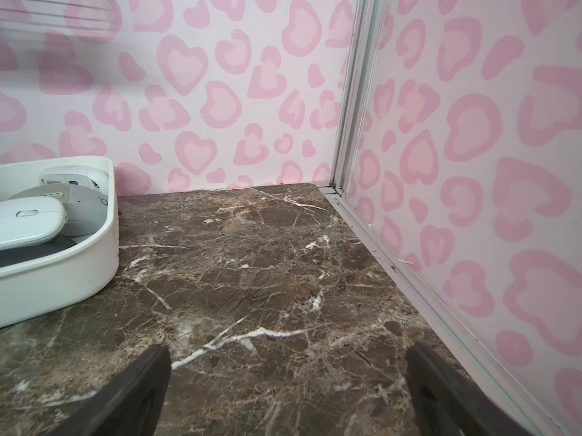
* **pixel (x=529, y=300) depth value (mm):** 256
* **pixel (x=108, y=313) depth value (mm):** 232
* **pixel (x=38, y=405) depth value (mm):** 169
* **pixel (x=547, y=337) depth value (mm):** 244
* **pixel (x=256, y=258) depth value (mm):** 311
